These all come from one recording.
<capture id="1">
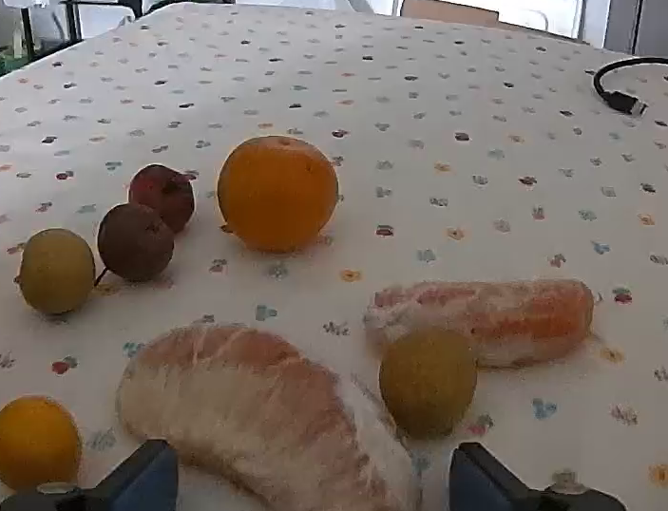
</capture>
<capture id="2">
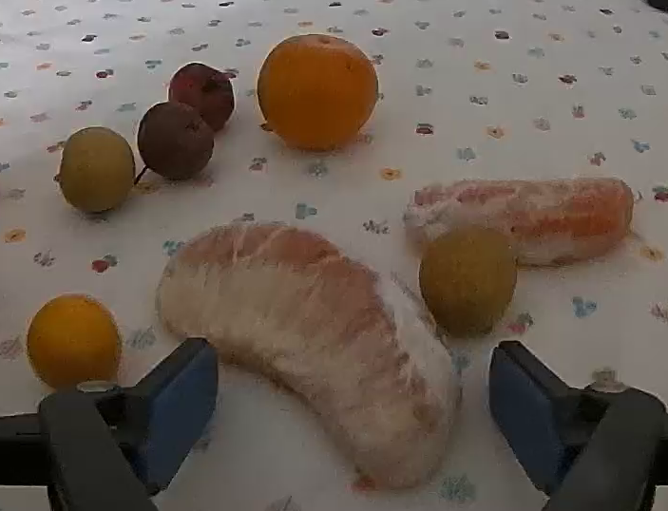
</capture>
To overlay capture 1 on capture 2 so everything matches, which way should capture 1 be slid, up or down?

Up.

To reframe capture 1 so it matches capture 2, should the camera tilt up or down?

Down.

